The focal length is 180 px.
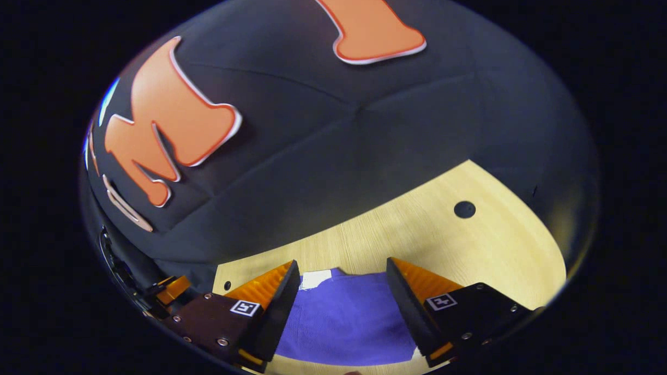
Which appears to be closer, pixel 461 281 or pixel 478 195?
pixel 461 281

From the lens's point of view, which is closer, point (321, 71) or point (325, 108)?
point (321, 71)

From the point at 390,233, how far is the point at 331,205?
16.1 cm

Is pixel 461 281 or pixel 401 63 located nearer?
pixel 401 63

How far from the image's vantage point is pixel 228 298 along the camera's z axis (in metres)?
0.066

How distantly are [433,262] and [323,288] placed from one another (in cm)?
24.9

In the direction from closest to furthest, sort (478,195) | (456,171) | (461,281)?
(461,281)
(478,195)
(456,171)

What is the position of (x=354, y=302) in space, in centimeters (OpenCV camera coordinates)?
(4.2, 26.6, 28.2)

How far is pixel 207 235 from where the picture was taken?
15.71 inches

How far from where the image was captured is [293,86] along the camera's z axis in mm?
192

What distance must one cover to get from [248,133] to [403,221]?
38.9 cm

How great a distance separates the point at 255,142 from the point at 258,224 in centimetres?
25.7

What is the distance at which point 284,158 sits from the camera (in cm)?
27.8

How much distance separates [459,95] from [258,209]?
1.653 ft

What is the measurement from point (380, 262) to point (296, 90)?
39.4 centimetres

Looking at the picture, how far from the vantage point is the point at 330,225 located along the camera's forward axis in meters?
0.482

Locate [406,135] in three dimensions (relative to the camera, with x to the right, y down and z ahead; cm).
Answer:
(13.5, -10.9, 29.4)

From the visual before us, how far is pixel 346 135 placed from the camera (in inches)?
10.68

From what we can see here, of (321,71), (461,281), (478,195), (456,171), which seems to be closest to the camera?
(321,71)

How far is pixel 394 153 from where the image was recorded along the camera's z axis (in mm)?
325

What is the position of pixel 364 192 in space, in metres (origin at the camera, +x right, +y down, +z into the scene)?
(0.072, 0.014, 0.401)

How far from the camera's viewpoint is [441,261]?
0.890ft

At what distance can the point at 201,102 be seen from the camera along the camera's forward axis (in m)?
0.160
